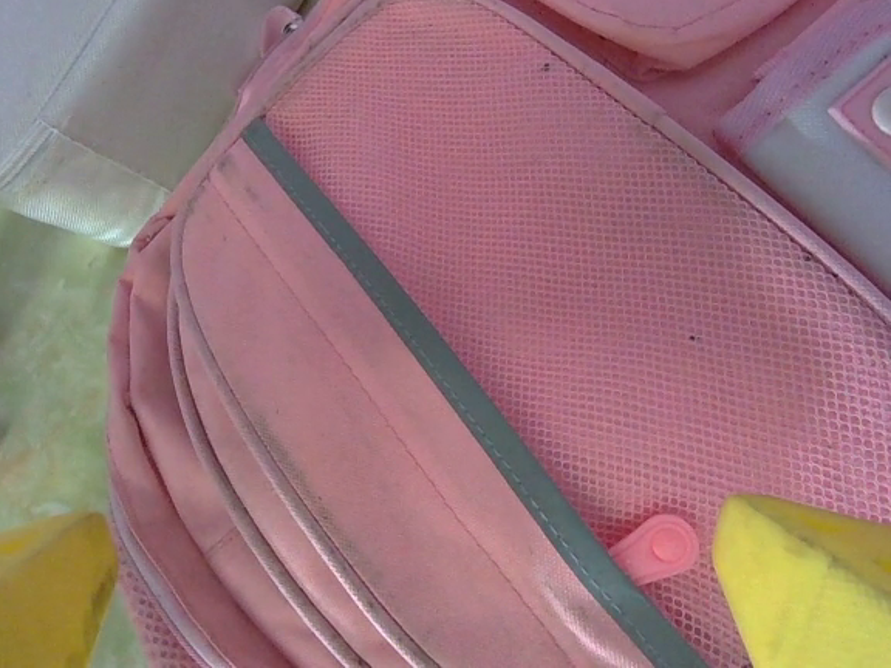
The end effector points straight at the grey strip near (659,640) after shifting 61 mm to the right and 64 mm down.
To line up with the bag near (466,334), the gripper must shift right.
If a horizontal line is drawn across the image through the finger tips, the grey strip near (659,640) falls below it.
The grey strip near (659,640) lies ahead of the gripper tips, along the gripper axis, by 28 mm.
